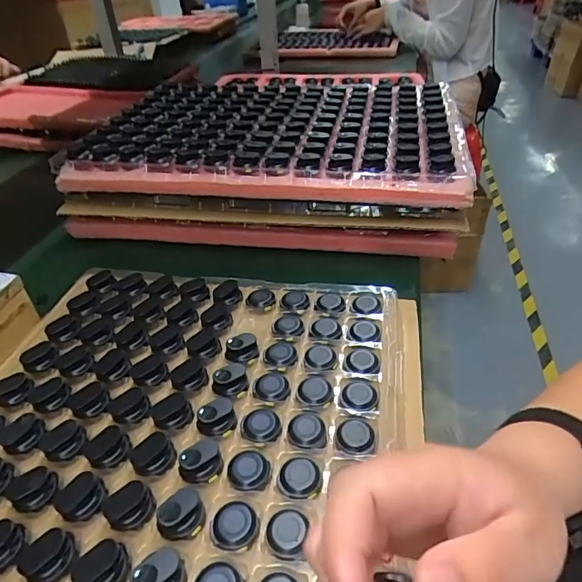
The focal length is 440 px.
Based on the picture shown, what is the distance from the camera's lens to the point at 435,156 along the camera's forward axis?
0.49m

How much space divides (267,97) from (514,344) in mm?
1135

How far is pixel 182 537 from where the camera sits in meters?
0.28

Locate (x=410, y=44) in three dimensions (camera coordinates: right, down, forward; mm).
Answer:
(367, -758, 1353)

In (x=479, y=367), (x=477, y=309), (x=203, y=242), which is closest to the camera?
(x=203, y=242)

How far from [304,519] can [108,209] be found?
1.433 feet

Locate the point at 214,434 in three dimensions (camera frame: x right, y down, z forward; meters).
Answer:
(-0.059, 0.110, 0.338)

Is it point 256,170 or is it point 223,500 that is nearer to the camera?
point 223,500

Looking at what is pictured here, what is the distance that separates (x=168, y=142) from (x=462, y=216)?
375mm

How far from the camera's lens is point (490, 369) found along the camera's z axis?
1324mm

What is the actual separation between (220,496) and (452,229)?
0.36 m

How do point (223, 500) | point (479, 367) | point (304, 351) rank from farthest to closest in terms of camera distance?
point (479, 367) > point (304, 351) > point (223, 500)

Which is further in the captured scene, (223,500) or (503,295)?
(503,295)

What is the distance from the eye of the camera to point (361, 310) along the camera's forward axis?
435 mm

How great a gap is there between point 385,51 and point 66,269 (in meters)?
1.12

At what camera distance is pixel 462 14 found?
122.5 centimetres

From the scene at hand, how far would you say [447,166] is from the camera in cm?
47.3

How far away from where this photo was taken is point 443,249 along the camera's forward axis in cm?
50.9

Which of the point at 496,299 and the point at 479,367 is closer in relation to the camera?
the point at 479,367

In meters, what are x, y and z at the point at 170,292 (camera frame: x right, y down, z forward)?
(-0.131, 0.002, 0.477)

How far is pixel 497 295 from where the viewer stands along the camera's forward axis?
158.2cm

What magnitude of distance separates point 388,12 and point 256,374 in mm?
1310

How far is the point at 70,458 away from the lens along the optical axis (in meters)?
0.33
